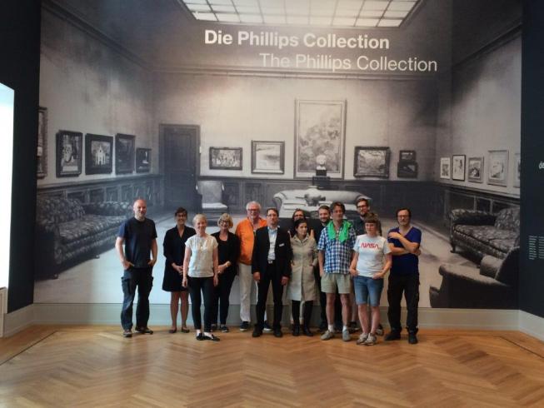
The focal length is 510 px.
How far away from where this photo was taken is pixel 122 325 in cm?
645

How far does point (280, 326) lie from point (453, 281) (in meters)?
2.56

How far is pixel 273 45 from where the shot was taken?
23.8 ft

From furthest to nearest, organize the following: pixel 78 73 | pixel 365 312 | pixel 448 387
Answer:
1. pixel 78 73
2. pixel 365 312
3. pixel 448 387

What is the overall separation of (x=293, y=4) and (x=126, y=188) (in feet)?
11.5

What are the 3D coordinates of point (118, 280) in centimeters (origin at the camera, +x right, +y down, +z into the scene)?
(-210, 104, 700)

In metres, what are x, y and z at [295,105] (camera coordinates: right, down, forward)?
(0.33, -1.39, 7.21)

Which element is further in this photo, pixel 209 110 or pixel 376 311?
pixel 209 110

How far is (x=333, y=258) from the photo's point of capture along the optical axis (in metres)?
6.01

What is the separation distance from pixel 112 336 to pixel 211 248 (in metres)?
1.62

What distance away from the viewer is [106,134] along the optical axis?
7125 millimetres

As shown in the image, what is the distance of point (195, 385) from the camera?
4.41 metres

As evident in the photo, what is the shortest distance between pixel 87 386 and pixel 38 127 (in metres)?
3.93

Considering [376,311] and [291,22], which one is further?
[291,22]

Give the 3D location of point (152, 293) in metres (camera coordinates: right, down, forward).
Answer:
(-1.61, 1.21, 6.93)

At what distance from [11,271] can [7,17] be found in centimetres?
308

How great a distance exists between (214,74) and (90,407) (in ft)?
15.6

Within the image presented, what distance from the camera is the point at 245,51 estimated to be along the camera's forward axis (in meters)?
7.25

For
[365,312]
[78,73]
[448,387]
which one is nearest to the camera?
[448,387]

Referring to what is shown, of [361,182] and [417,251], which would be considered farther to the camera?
[361,182]

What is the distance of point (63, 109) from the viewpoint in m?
6.97

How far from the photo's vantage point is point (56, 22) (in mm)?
6949

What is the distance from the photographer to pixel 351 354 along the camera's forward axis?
548 cm
